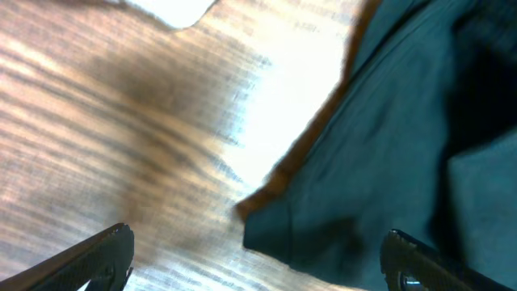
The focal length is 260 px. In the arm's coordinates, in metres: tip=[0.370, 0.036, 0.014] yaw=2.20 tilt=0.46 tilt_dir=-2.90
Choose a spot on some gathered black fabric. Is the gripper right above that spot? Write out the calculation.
Gathered black fabric: at (408, 170)
Going straight down, the gripper lands at: (247, 220)
Gap right in the picture ~ 0.078 m
Gap up in the picture ~ 0.021 m
Picture right, in the arm's axes = (cos(yaw), sin(yaw)) = (cos(2.20), sin(2.20)) = (-0.589, 0.808)
Picture up, in the arm's axes = (-sin(yaw), cos(yaw)) = (-0.808, -0.589)
Move = gap right * picture right + gap up * picture up = 0.078 * (-0.589, 0.808) + 0.021 * (-0.808, -0.589) = (-0.063, 0.051) m
Target = tip + move = (0.370, 0.036) + (-0.063, 0.051) = (0.307, 0.087) m
Length of the move = sqrt((-0.063)**2 + 0.051**2) = 0.081 m
Lined up (within 0.02 m)? 0.081 >= 0.02, so no
